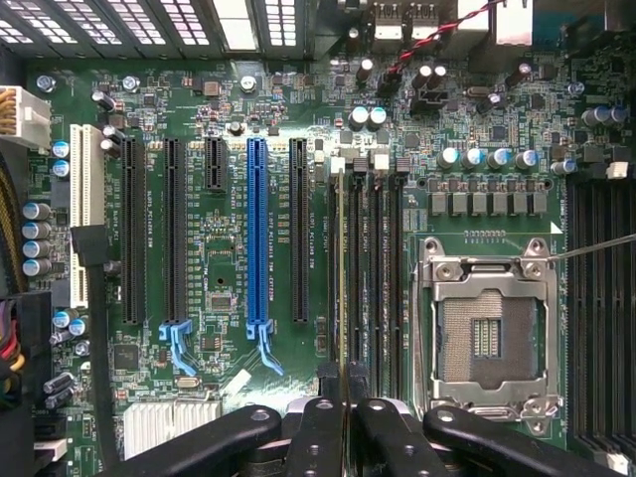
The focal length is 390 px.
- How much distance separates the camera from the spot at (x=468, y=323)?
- approx. 198 millimetres
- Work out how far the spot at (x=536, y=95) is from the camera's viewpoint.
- approx. 203 millimetres
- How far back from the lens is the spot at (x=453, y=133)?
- approx. 201 millimetres
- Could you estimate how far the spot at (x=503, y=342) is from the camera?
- approx. 199 millimetres
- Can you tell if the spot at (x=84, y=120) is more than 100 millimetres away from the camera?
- yes
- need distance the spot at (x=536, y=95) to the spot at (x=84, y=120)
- approx. 232 millimetres
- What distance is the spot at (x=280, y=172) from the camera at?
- approx. 198 millimetres
